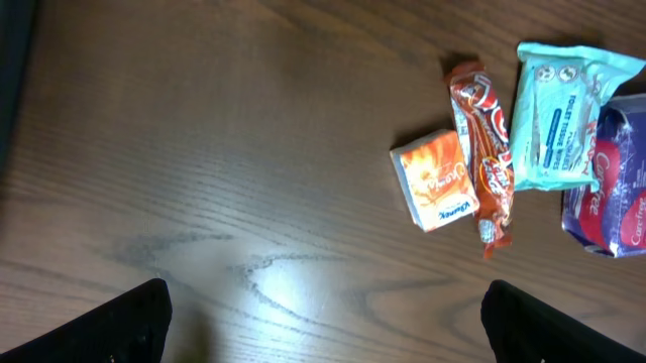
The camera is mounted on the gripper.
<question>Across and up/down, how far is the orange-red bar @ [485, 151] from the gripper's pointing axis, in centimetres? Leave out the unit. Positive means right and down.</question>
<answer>(12.8, 2.1)</answer>
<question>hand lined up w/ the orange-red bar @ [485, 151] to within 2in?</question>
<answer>no</answer>
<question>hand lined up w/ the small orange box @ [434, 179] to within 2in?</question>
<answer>no</answer>
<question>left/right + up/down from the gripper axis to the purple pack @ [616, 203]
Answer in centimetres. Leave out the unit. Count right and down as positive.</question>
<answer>(23.2, 5.7)</answer>
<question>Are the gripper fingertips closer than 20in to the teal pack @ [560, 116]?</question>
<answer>yes</answer>
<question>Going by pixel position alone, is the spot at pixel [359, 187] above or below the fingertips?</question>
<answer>above</answer>
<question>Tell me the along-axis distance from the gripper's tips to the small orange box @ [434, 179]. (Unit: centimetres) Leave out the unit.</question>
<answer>16.6</answer>
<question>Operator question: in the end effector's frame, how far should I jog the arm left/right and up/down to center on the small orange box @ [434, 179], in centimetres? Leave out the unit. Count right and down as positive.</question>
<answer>(8.8, 4.2)</answer>
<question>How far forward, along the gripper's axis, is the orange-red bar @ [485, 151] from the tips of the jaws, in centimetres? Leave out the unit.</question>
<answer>17.4</answer>
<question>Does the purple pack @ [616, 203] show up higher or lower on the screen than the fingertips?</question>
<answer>higher</answer>
